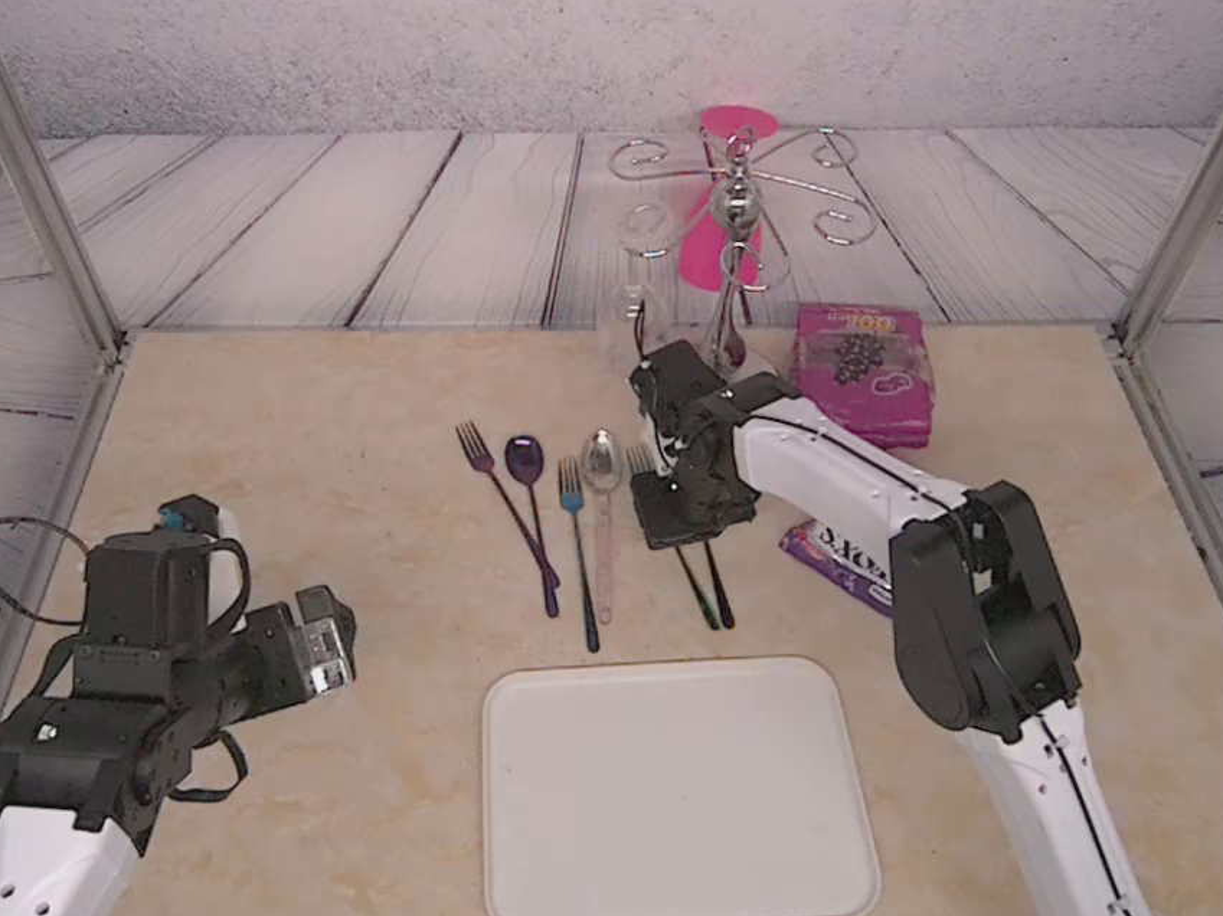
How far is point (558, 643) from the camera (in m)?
0.99
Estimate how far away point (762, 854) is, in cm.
85.2
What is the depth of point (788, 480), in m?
0.74
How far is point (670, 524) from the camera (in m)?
0.96
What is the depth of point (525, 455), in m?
1.11
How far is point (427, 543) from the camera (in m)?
1.06
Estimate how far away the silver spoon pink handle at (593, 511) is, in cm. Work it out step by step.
Edge pixels: (593, 428), (593, 594)
Physical size ~ 17.0 cm
Apparent size = 594 - 428 = 166 px
Focal length ~ 1090 px
Distance from the camera = focal length * physical size / apparent size = 1090 * 17.0 / 166 = 111.6 cm
